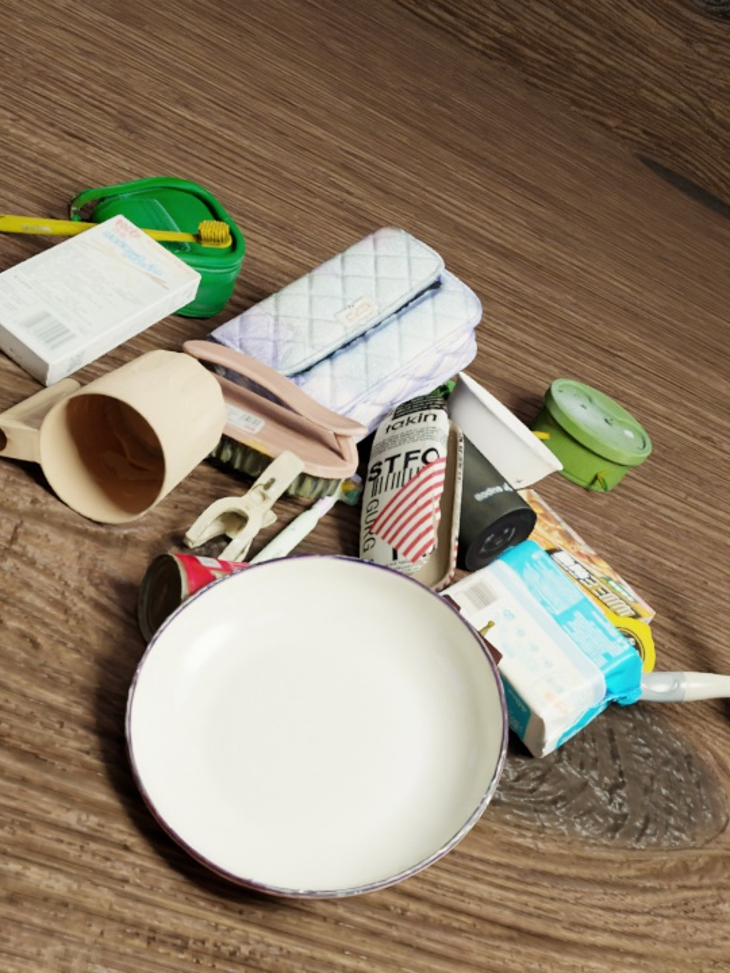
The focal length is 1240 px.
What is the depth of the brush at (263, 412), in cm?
86.3
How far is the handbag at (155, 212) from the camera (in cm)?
102.5
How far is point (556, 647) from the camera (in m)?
0.790
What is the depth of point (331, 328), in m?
0.925
